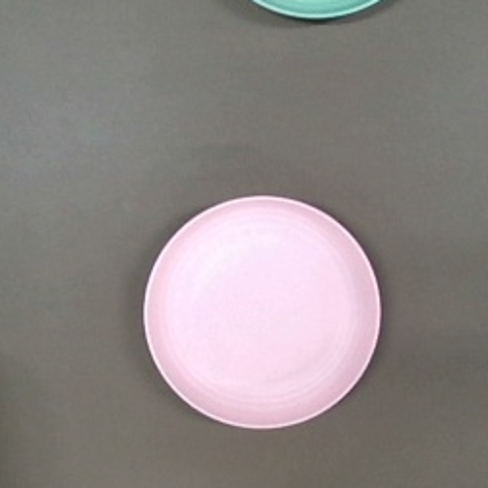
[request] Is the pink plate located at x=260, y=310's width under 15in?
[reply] Yep
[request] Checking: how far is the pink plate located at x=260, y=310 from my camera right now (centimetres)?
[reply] Estimated at 65cm.
